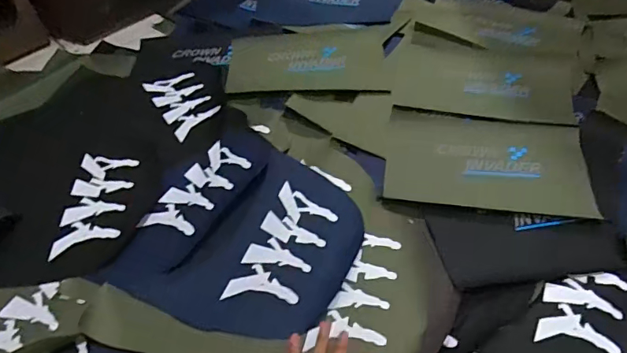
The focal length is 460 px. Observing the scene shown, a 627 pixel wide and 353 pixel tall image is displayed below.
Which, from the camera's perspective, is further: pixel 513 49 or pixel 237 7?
pixel 237 7

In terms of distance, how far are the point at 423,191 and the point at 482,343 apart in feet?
0.78

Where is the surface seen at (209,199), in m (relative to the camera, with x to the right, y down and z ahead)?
(-0.159, 0.036, 0.712)

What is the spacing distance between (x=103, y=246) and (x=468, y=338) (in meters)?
0.52

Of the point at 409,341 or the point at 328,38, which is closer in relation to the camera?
the point at 409,341

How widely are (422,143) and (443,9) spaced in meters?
0.40

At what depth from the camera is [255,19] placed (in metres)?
1.04

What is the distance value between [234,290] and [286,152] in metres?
0.25

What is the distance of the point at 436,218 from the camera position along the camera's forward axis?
2.258ft

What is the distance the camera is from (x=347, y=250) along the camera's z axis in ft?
2.15

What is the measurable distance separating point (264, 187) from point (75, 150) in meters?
0.35

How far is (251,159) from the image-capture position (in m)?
0.75

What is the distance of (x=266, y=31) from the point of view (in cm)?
101.3

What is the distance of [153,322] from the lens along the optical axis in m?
0.59

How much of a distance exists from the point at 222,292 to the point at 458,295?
309 mm

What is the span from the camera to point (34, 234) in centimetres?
70.5

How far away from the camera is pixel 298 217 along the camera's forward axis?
2.263ft

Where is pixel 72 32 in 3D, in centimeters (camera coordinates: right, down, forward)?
(-52.2, -31.2, 100.4)

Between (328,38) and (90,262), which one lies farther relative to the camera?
(328,38)

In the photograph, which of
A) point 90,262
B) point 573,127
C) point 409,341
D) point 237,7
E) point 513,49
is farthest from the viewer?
point 237,7

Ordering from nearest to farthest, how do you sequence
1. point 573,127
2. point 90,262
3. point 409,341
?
point 409,341
point 90,262
point 573,127

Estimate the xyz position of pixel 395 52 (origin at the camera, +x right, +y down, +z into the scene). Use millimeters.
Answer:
(167, -252, 939)

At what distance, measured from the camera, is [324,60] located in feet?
3.06
